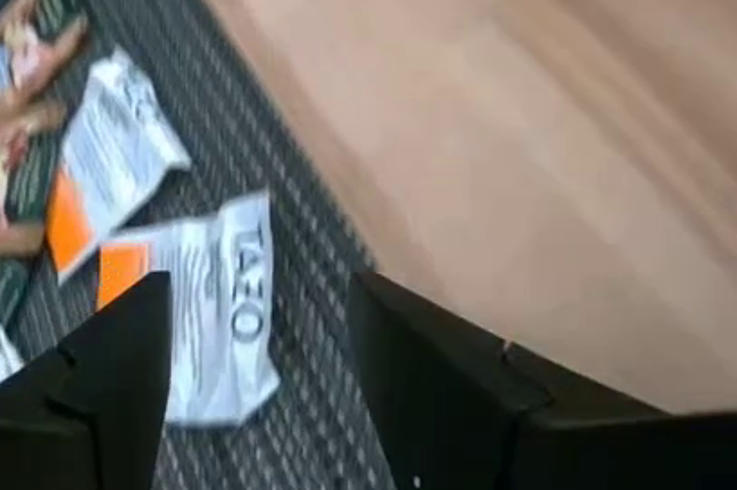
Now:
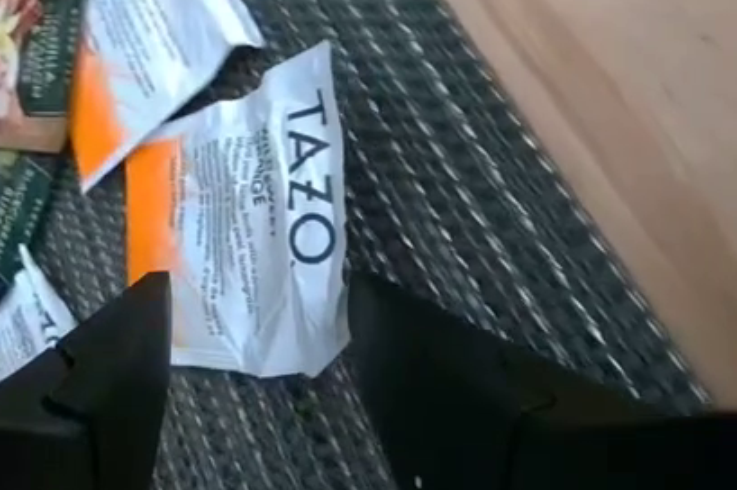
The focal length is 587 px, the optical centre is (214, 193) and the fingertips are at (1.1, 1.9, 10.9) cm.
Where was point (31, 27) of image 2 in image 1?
[19, 160]
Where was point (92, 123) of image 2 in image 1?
[65, 229]
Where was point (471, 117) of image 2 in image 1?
[332, 244]
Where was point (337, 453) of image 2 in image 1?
[243, 483]
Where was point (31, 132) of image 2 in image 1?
[14, 238]
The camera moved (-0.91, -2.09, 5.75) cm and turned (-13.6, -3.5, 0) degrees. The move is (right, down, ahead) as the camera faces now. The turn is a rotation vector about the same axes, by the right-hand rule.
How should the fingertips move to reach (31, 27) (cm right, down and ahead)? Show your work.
Same point in image 1: (19, 160)
Lens distortion: small
Corrected for the turn = (19, 160) rotated by (13.6, 3.5, 0) degrees = (51, 18)
Shift in x = 51 - 31 = 20 px
Pixels from centre = 51 - 214 = -163 px
Depth = (focal length × move right - pixels from centre × move ahead) / shift = (587 × (-0.91) - (-163) × 5.75) / 20 = (-534.17 - (-937.25)) / 20 = 403.08 / 20 = 20.2 cm
Right of the camera = (x - centre x) × depth / focal length = (31 - 214) × 20.2 / 587 = -6.3 cm
Down from the camera = (y - centre y) × depth / focal length = (27 - 193) × 20.2 / 587 = -5.7 cm
From the fingertips = (right, down, depth) - fingertips = (-6.3, -5.7, 20.2) - (1.1, 1.9, 10.9) = (-7.4, -7.6, 9.3) cm
If I closed now, would that point be between the fingertips? no
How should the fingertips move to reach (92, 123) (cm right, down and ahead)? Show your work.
Same point in image 1: (65, 229)
Lens distortion: small
Corrected for the turn = (65, 229) rotated by (13.6, 3.5, 0) degrees = (101, 89)
Shift in y = 89 - 123 = -34 px
Pixels from centre = 89 - 193 = -104 px
Depth = (focal length × move down - pixels from centre × move ahead) / shift = (587 × (-2.09) - (-104) × 5.75) / (-34) = (-1226.83 - (-598)) / (-34) = -628.83 / (-34) = 18.5 cm
Right of the camera = (x - centre x) × depth / focal length = (92 - 214) × 18.5 / 587 = -3.8 cm
Down from the camera = (y - centre y) × depth / focal length = (123 - 193) × 18.5 / 587 = -2.2 cm
From the fingertips = (right, down, depth) - fingertips = (-3.8, -2.2, 18.5) - (1.1, 1.9, 10.9) = (-4.9, -4.1, 7.6) cm
If I closed now, would that point be between the fingertips? no
